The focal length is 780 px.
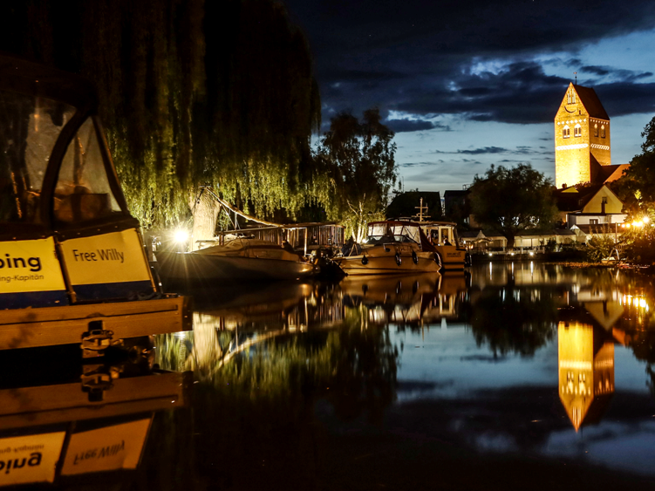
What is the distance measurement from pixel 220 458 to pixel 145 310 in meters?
3.67

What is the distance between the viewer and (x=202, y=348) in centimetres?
985

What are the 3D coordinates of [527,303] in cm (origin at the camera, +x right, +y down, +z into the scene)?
(422, 122, 1621)

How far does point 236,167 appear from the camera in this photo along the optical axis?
20194 millimetres

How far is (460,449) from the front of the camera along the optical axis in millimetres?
4915

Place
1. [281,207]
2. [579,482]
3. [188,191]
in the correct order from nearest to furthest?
[579,482] < [188,191] < [281,207]

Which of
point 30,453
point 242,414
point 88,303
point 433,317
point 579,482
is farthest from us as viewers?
point 433,317

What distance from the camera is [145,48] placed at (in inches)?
607

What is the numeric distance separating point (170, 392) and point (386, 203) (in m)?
40.0

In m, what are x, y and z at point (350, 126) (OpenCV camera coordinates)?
(1.30, -6.78, 44.30)

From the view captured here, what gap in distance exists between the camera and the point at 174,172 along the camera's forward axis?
656 inches

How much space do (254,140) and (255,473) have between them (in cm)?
1612

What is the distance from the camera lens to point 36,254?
7.87 metres

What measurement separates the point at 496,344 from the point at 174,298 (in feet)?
13.9

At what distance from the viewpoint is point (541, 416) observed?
228 inches

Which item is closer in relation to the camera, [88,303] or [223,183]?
[88,303]

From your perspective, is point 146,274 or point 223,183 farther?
point 223,183

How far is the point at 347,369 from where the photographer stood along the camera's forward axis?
811 cm

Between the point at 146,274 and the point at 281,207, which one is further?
the point at 281,207

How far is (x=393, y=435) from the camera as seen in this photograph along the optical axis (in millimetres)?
5309

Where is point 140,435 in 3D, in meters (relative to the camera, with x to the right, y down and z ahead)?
(-1.26, 1.28, 5.30)

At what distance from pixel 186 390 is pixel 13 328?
6.15 feet

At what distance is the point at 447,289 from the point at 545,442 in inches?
658
